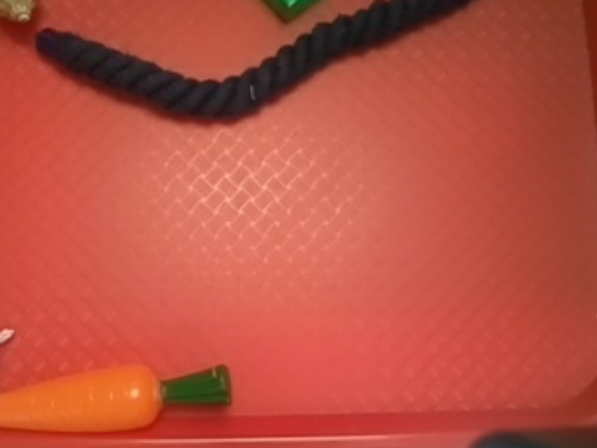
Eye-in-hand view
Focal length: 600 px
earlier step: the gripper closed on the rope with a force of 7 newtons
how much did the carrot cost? i can't tell its price from a photo.
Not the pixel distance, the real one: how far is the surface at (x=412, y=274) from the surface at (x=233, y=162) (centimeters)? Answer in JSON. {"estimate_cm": 10.1}
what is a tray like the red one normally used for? holding or carrying things
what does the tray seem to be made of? it looks like it's made of molded plastic.
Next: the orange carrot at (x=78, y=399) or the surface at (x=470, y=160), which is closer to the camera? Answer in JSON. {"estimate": "orange carrot at (x=78, y=399)"}
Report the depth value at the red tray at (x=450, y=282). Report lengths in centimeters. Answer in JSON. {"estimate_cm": 29.3}
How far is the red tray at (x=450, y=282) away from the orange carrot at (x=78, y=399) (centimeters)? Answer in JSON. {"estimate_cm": 18.1}
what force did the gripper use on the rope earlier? 7 newtons
